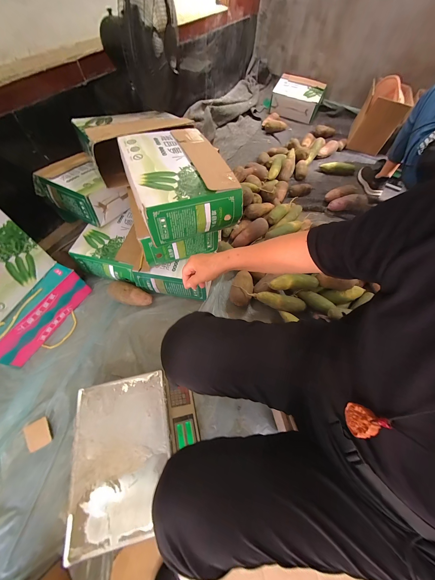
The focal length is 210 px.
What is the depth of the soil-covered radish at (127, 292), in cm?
79.2
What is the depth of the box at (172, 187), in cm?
62.0
